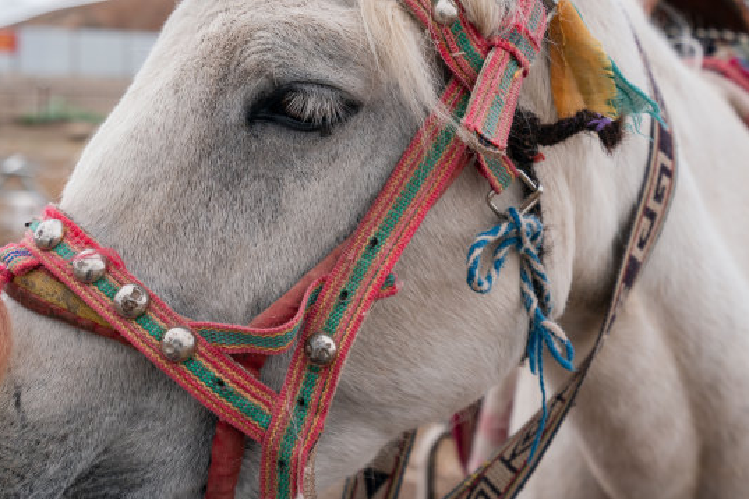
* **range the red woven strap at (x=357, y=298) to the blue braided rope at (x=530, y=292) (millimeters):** 129
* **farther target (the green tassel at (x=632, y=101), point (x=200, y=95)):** green tassel at (x=632, y=101)
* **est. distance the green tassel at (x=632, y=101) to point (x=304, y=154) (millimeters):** 246
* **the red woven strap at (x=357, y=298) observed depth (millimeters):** 512
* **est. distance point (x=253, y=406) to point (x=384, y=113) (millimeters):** 205
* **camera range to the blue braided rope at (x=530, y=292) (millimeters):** 561
